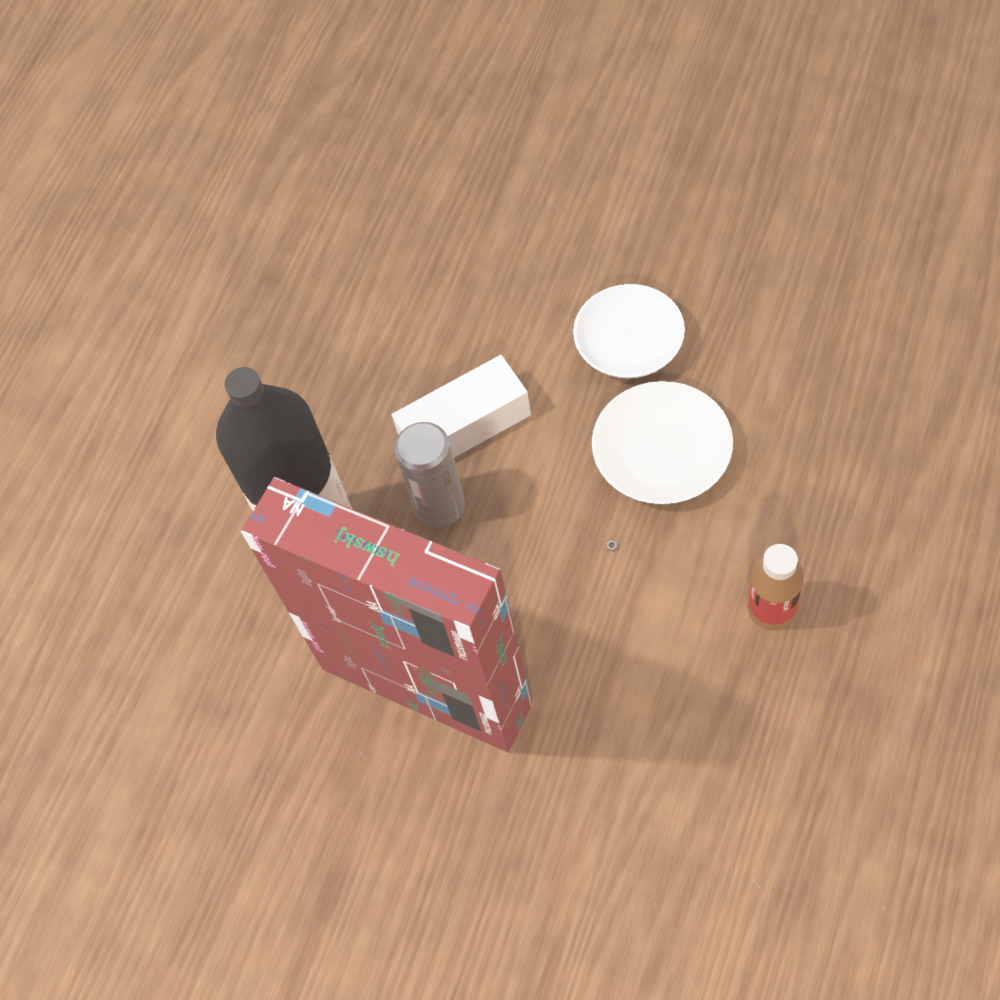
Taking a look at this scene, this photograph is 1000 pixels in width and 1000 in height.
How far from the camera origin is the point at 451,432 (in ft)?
4.866

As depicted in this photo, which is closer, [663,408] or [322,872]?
[322,872]

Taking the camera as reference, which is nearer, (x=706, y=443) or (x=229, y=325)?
(x=706, y=443)

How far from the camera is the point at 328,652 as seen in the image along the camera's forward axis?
135.7cm

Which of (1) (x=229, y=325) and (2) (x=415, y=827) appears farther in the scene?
(1) (x=229, y=325)

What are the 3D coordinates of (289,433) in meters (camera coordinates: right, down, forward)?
(-0.183, -0.058, 1.261)

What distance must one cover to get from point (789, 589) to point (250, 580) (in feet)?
1.778

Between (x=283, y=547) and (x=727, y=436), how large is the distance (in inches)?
21.05

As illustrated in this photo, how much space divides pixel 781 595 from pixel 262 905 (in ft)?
1.817

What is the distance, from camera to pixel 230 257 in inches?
65.87

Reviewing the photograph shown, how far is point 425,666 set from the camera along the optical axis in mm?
1243

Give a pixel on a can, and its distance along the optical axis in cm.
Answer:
(430, 474), 138.1 cm

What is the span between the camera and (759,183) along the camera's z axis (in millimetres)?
1647

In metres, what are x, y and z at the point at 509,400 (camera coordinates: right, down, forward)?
(0.010, -0.102, 1.494)

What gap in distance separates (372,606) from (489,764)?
0.280 metres

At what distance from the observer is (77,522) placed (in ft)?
5.029

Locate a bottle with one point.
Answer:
(775, 588)

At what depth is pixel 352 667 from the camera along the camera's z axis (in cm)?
136.4

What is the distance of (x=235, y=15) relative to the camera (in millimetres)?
1849
